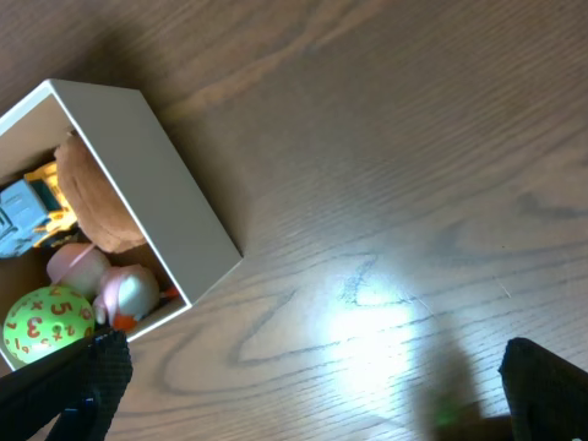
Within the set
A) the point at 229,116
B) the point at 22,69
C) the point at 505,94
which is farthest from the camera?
the point at 22,69

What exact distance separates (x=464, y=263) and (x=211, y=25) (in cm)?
30.0

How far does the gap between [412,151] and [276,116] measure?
0.120 metres

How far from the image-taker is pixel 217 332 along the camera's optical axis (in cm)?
41.1

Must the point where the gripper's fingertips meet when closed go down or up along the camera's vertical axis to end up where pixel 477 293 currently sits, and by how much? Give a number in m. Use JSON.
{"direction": "down", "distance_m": 0.029}

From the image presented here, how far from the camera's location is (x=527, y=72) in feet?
0.958

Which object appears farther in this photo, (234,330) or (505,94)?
(234,330)

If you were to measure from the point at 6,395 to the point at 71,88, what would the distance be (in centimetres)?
28.2

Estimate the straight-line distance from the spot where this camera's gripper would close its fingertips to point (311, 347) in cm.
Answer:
30.8

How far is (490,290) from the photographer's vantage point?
33.5cm

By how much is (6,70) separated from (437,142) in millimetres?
416

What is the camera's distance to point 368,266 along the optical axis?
357 mm

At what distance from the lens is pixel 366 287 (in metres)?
0.361

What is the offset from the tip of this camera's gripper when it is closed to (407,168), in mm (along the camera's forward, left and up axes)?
(235, -91, 78)

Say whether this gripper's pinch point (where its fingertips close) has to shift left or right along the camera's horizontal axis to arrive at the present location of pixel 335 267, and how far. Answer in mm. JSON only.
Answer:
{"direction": "right", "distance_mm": 34}

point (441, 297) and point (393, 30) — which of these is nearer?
point (393, 30)

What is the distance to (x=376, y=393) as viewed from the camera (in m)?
0.383

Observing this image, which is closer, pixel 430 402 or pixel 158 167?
pixel 158 167

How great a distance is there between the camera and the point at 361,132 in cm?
33.2

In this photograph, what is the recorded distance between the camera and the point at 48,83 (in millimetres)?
276

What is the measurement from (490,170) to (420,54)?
0.357ft

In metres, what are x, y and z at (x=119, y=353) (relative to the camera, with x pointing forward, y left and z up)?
(0.097, 0.042, -0.032)

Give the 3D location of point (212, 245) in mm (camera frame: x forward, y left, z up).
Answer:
(349, 70, -22)

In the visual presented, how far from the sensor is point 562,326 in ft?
1.071

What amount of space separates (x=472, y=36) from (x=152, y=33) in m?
0.271

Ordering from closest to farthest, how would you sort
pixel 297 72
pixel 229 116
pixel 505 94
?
pixel 505 94 < pixel 297 72 < pixel 229 116

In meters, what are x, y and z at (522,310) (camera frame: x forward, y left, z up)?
(0.332, -0.197, -0.078)
